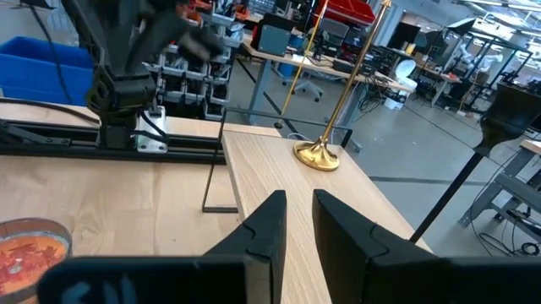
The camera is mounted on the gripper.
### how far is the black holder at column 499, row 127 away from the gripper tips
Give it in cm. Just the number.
15

